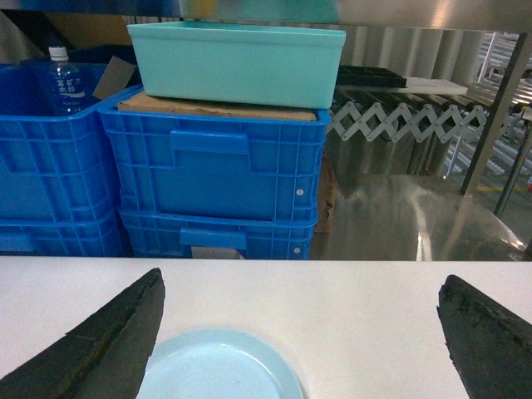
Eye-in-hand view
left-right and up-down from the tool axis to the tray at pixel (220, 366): 6.3 centimeters left and 25.1 centimeters down
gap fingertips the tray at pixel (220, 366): 29.5 centimeters
